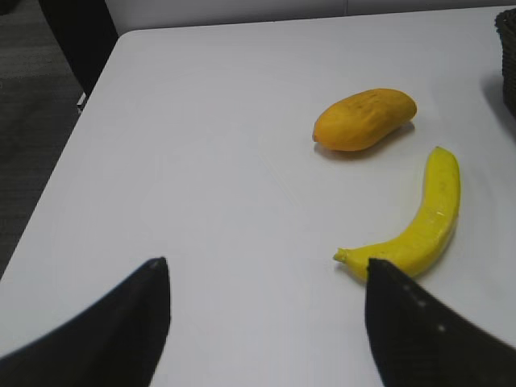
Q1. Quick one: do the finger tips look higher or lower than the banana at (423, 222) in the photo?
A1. Lower.

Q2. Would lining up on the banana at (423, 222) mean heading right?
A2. Yes.

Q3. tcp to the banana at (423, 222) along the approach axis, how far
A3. 8.3 inches.

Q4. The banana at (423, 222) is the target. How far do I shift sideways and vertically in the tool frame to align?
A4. Right: 5.5 inches / down: 3.4 inches.

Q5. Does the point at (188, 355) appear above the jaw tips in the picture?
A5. No.

